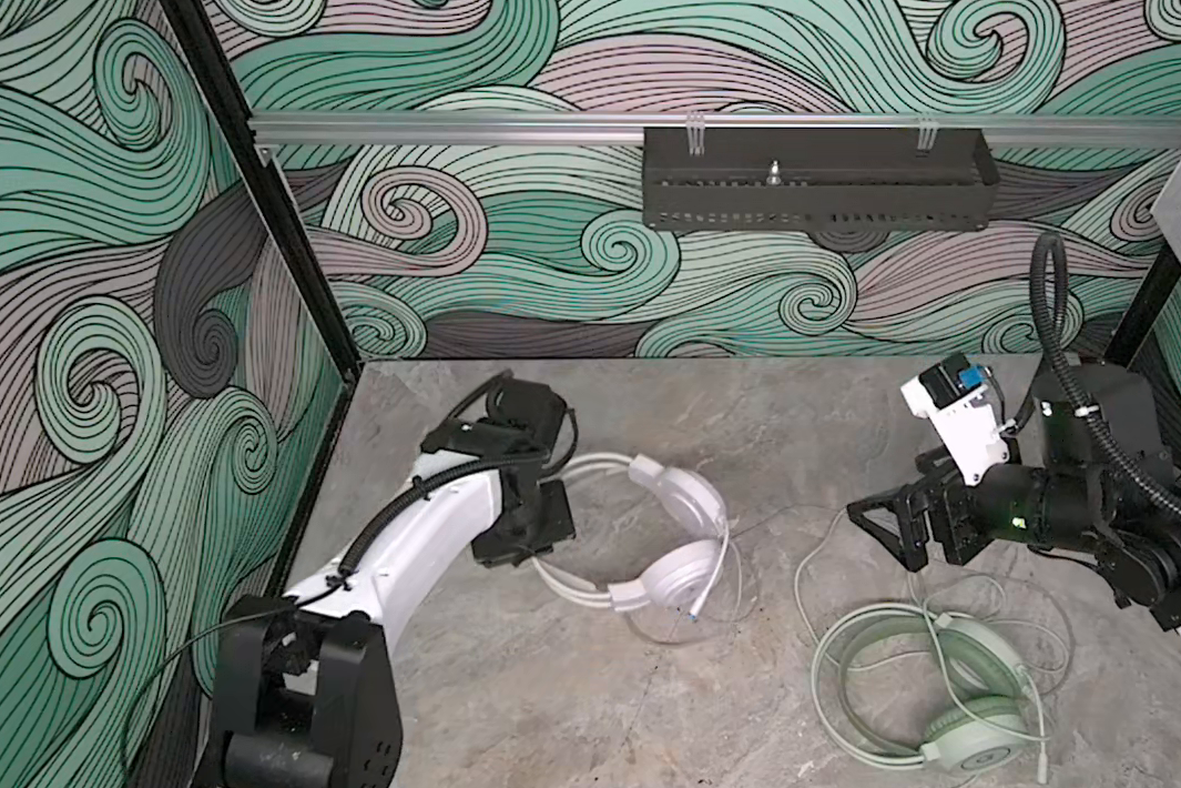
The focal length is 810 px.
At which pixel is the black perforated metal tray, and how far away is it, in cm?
(766, 179), 93.0 cm
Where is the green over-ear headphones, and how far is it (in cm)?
(980, 730), 77.8 cm
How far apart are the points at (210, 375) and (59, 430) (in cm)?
23.3
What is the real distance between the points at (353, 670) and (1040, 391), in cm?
45.0
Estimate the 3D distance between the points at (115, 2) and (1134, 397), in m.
0.977
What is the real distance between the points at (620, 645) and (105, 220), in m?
0.683
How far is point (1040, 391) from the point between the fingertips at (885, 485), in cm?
19.6
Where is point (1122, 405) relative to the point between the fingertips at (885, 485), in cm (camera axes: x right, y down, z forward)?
9.6, -6.3, -20.5
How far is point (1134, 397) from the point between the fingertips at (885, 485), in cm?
23.8
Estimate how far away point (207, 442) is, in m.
0.933
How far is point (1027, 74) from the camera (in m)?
0.954
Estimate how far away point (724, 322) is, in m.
1.231
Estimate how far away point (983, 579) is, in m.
1.000
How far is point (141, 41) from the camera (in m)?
0.827
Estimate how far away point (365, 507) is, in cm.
108.0
